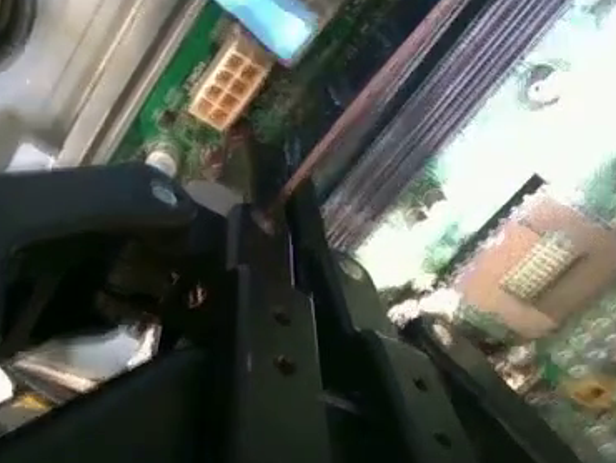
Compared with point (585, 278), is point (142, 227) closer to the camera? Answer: yes
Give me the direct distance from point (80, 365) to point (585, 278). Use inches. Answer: around 6.2 inches
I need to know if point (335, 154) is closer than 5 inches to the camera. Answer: no
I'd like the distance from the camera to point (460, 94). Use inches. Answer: around 6.3 inches
